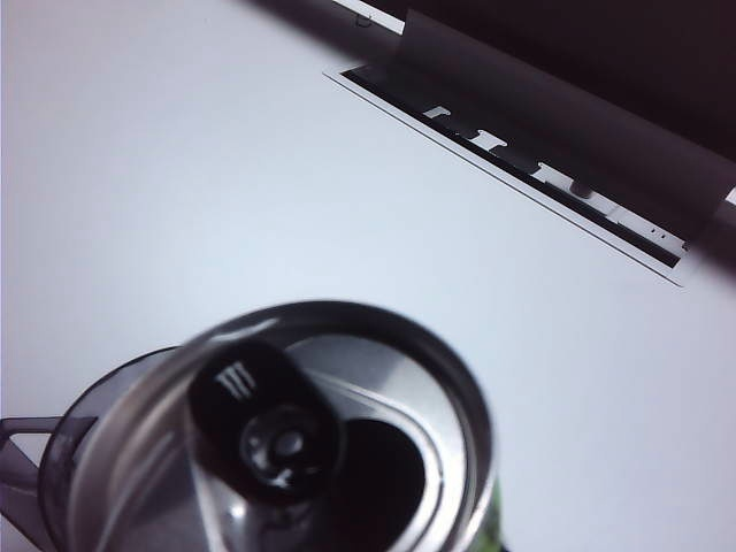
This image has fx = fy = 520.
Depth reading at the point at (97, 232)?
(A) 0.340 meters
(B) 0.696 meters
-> (A)
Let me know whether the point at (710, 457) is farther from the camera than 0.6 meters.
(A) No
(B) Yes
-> (A)
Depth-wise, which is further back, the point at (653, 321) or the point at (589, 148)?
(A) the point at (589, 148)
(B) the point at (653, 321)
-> (A)
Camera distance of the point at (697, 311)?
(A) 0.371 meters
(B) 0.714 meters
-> (A)
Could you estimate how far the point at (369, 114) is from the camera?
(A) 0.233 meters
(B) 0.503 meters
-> (B)
